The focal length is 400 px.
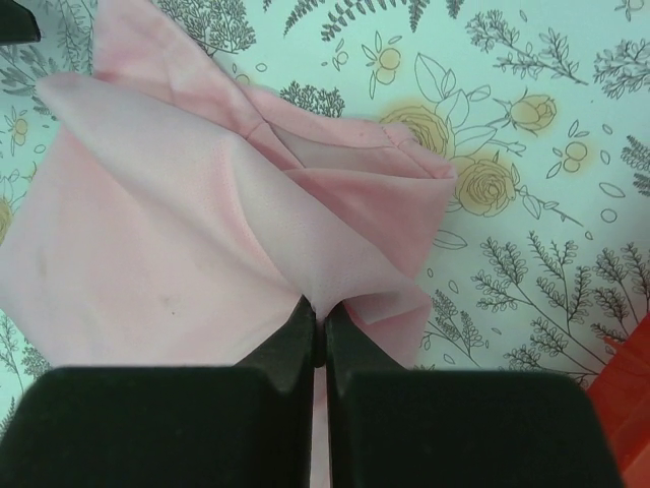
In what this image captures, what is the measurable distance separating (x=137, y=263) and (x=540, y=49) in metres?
0.226

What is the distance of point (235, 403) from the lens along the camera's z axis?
0.032 metres

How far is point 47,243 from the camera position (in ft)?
0.751

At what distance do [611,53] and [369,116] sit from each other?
109 mm

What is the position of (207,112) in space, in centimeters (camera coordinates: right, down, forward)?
(-6.1, -7.1, 20.7)

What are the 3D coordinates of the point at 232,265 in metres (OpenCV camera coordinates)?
(-0.043, 0.008, 0.186)

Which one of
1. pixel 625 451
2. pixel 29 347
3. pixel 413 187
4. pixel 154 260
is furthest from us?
pixel 29 347

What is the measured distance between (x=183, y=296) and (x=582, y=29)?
226mm

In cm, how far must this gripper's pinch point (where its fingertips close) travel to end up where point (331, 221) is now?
3.0

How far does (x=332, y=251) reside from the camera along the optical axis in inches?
5.51

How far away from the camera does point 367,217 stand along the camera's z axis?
0.187m

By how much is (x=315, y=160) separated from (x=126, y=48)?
0.128 metres

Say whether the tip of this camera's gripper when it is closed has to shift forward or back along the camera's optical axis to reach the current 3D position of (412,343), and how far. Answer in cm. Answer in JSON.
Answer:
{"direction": "forward", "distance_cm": 3.0}

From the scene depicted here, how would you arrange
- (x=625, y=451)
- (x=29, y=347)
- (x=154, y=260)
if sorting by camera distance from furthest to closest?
(x=29, y=347) > (x=154, y=260) > (x=625, y=451)

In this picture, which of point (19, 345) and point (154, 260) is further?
point (19, 345)

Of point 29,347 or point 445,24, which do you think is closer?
point 445,24

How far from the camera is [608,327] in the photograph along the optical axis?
0.591 ft

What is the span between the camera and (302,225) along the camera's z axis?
0.147 m

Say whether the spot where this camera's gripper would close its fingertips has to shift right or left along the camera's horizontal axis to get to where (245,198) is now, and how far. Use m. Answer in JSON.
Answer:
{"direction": "left", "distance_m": 0.031}

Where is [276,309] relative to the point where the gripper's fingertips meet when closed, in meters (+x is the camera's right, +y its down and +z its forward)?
(-0.022, 0.010, 0.039)

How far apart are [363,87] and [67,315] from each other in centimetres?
20.9

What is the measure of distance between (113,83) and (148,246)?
0.323 ft

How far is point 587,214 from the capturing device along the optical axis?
7.06 inches

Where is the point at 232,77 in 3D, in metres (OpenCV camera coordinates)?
(-0.052, -0.095, 0.220)

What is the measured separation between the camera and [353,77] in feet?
0.666

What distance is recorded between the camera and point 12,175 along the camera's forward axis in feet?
0.883

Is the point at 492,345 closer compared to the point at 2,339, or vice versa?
the point at 492,345
